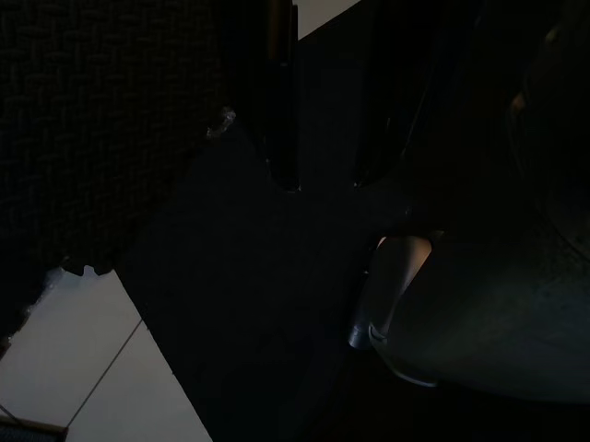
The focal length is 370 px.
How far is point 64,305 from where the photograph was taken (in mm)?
600

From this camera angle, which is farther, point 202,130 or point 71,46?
point 202,130

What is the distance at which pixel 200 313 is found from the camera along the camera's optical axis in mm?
578

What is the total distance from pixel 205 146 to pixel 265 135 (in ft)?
1.986

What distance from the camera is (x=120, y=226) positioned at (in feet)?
1.938

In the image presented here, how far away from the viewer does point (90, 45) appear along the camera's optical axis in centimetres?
45.0

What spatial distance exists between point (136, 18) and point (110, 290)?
1.350 feet

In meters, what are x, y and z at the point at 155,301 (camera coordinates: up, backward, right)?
(-0.115, -0.589, -0.229)

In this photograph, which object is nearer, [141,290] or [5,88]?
[5,88]

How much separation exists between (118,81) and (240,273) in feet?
1.068

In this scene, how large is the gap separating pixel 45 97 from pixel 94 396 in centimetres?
43.5

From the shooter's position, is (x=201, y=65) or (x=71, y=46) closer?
(x=71, y=46)

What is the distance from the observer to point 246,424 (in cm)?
52.5

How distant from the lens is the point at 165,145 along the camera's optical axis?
1.905 ft

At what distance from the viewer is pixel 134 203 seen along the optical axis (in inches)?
23.27

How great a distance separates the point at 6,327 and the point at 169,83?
1.526 ft

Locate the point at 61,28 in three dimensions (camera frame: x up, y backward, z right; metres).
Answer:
(0.240, -0.424, -0.278)

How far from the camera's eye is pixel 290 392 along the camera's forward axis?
1.747 ft

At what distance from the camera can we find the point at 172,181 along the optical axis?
2.060 feet

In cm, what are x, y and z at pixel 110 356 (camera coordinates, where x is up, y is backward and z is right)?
(-19.9, -57.1, -29.4)

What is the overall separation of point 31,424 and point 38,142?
0.426 metres
